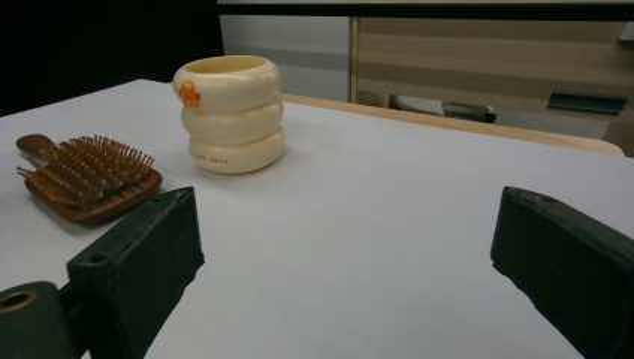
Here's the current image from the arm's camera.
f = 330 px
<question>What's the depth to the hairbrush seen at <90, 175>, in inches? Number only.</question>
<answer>11.1</answer>
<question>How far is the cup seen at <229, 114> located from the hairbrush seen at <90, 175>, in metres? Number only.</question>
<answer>0.132</answer>
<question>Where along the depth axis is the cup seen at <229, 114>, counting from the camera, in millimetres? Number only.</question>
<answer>297</answer>
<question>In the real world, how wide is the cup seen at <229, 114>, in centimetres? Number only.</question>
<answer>9.8</answer>
